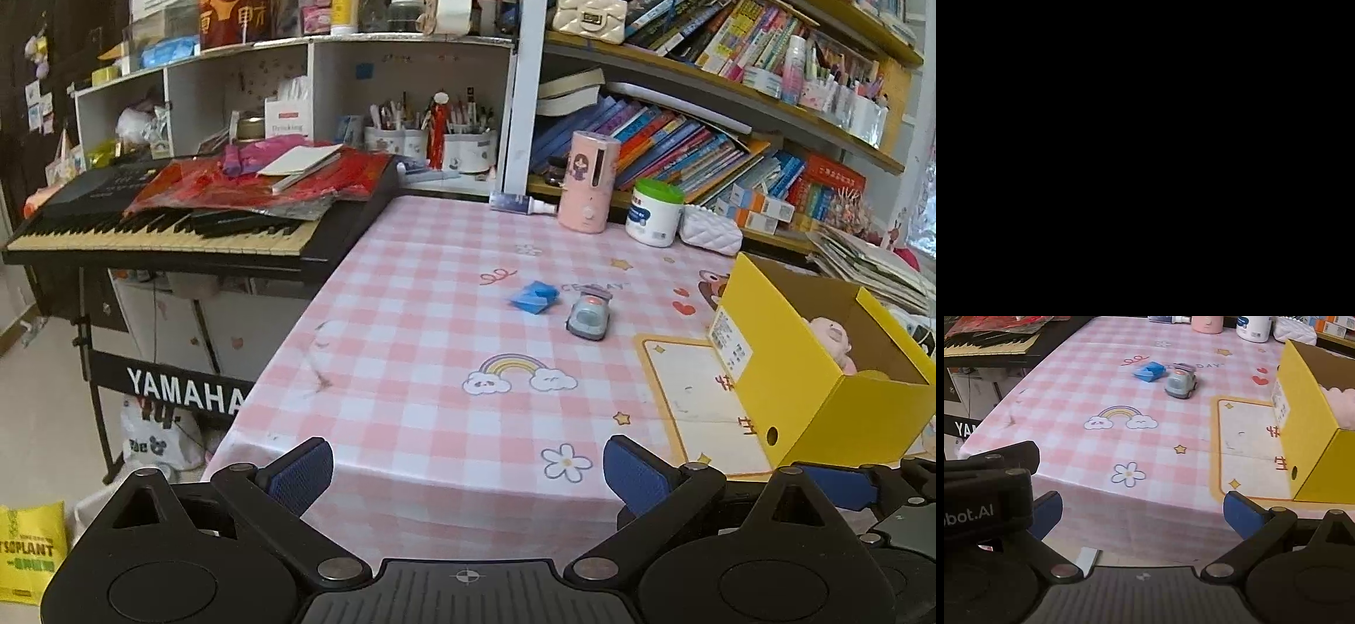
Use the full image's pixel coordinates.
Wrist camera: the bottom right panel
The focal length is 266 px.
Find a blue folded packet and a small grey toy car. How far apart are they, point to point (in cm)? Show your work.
Blue folded packet: pixel (1148, 370), depth ≈ 45.8 cm
Small grey toy car: pixel (1181, 384), depth ≈ 41.7 cm
Offset in the image plane ≈ 6.0 cm
Depth offset = 45.8 - 41.7 = 4.1 cm
Total distance = √(offset in the image plane² + depth offset²) = √(6.0² + 4.1²) = 7.3 cm
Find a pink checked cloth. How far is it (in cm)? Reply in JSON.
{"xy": [1080, 393], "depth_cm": 45.2}
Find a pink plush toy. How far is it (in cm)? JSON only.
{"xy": [1352, 408], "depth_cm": 29.1}
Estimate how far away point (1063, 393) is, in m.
0.452
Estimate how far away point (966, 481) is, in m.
0.065
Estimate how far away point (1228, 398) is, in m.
0.440
